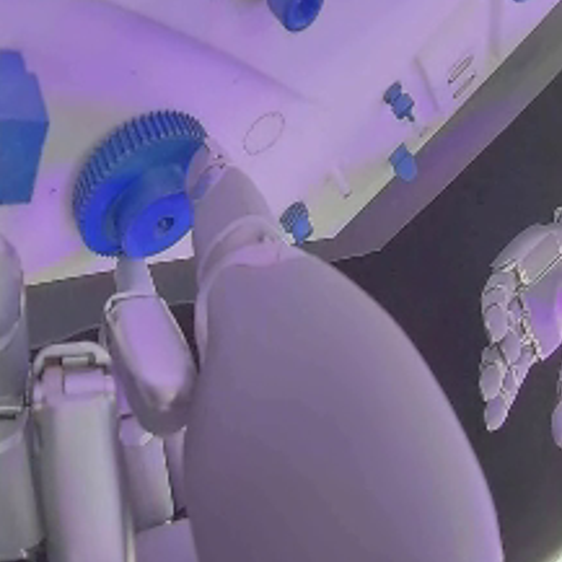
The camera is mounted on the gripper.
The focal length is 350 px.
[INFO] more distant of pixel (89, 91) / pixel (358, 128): pixel (358, 128)
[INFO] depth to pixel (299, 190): 24.8 cm
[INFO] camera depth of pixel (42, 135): 6.3 cm
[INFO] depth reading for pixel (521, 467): 86.9 cm
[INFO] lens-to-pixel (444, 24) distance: 17.8 cm
